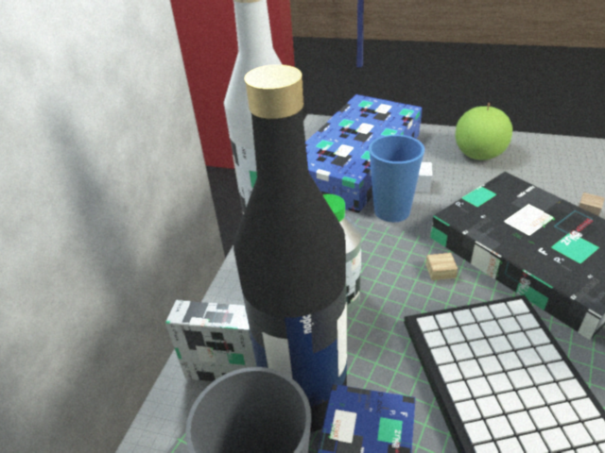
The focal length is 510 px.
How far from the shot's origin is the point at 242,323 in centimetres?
42.4

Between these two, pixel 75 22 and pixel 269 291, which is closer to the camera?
pixel 269 291

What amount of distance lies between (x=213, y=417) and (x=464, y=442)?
202 millimetres

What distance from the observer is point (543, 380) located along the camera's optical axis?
17.17 inches

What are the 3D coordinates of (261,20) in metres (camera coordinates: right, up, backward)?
(-0.037, 0.185, -0.457)

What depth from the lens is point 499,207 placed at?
1.959 feet

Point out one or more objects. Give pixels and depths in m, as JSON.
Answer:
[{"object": "book", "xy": [546, 250], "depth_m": 0.535}, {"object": "cup", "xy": [394, 176], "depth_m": 0.591}, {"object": "box", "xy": [351, 142], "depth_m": 0.709}, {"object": "block", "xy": [441, 266], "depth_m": 0.553}]

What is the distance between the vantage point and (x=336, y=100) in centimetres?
288.8

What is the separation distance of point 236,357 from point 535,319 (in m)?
0.291

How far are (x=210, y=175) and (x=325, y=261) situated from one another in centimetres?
210.7

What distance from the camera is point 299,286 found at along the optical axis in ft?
1.047

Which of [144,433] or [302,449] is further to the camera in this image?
[144,433]

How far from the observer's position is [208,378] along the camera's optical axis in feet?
1.559

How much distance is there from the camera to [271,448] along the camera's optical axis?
397 mm

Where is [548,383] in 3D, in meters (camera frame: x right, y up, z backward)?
(0.215, -0.138, -0.437)

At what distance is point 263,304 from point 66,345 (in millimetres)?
485

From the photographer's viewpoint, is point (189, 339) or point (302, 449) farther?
point (189, 339)

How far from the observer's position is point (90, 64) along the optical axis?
0.677 metres
